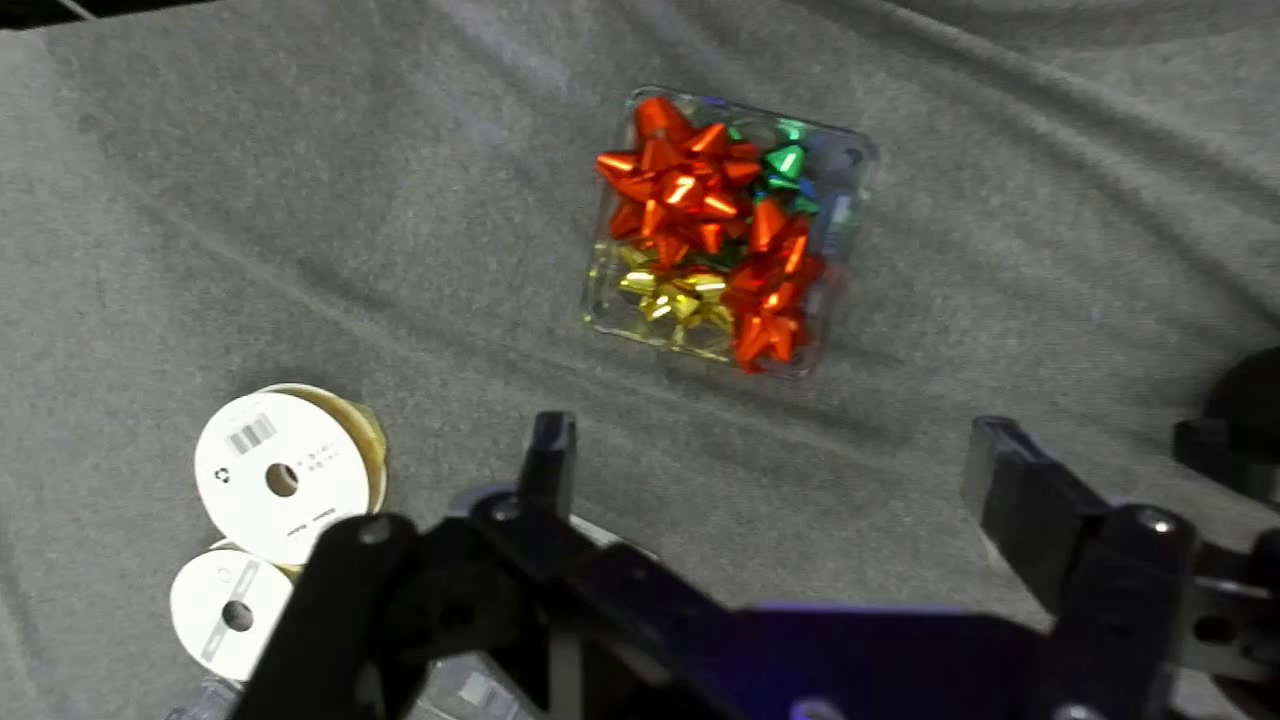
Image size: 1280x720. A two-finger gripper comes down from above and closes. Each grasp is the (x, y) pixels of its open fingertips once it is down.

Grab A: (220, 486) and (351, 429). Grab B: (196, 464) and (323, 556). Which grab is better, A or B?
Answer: B

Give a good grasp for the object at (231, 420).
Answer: [[227, 399], [341, 515]]

